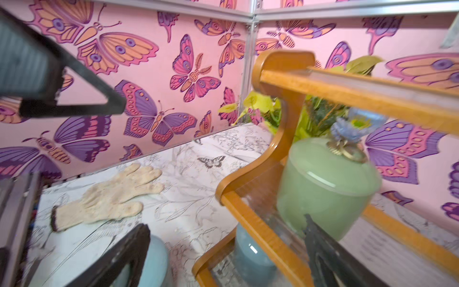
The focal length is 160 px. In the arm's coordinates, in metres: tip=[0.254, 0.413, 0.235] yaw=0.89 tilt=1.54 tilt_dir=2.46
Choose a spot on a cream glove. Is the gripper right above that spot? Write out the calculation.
Cream glove: at (106, 196)
Where the gripper would land: below the picture
Error right in the picture: about -0.263 m
Error up in the picture: about 0.205 m
Picture right, in the arm's axes = (cos(yaw), sin(yaw)) = (cos(0.89), sin(0.89)) = (0.629, 0.777)
Picture up, in the arm's axes = (-sin(yaw), cos(yaw)) = (-0.777, 0.629)
Move = error right * picture right + error up * picture up = -0.263 * (0.629, 0.777) + 0.205 * (-0.777, 0.629) = (-0.325, -0.075) m
Goal = tip + move = (0.254, 0.413) + (-0.325, -0.075) = (-0.071, 0.338) m
Length of the move = sqrt((-0.325)^2 + (-0.075)^2) = 0.334 m
Lined up (within 0.02 m)? 0.334 >= 0.02, so no
